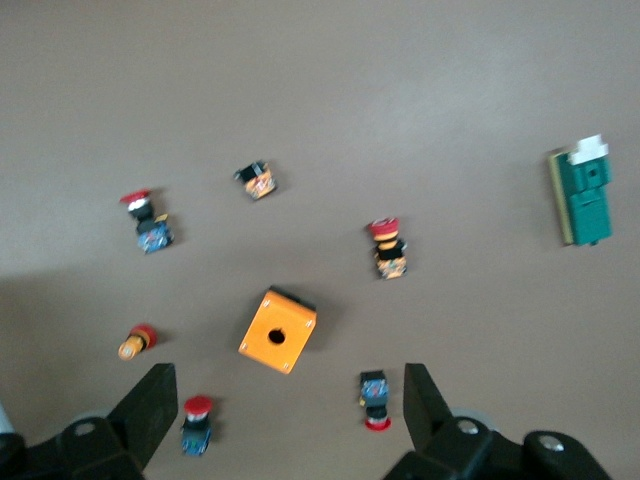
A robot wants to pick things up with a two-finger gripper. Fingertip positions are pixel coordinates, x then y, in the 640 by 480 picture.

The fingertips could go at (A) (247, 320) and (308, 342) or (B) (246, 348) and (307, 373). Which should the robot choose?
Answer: A

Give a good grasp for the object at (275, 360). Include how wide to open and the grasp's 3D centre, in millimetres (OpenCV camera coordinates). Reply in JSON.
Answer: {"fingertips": [[249, 312], [310, 341]], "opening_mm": 90, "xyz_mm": [-57, 109, 512]}

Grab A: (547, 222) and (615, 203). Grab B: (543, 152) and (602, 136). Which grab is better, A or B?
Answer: A

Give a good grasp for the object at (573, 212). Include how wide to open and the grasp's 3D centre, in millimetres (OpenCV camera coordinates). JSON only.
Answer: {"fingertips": [[558, 211], [607, 192]], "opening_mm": 65, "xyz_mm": [334, -55, 495]}

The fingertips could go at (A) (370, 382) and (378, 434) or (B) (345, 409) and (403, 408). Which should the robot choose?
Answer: B

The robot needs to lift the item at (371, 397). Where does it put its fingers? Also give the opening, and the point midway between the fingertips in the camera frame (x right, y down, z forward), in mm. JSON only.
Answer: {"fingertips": [[353, 402], [392, 398]], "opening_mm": 57, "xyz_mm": [72, 225, 558]}

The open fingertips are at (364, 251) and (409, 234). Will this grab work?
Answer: Yes

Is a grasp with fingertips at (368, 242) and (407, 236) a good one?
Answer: Yes

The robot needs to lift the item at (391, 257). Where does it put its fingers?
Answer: [[366, 251], [410, 242]]

